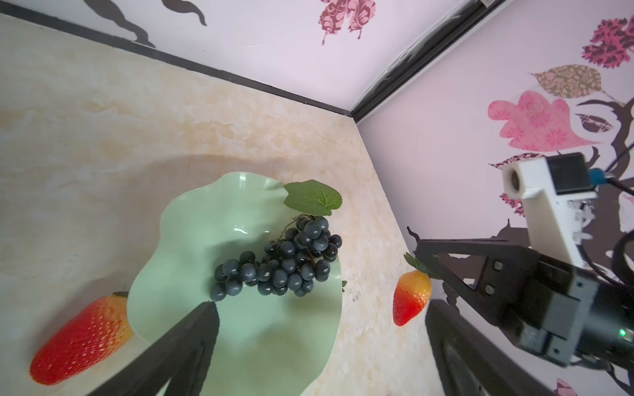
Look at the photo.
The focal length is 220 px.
**Question:** If I push the strawberry at x=95, y=333 from its left side, will it move toward the centre or away from the centre of the photo?
**Answer:** toward the centre

**Question:** In the camera's view, would moving the gripper a little to the left bring it sideways nearer to the strawberry at x=95, y=333?
**Answer:** yes

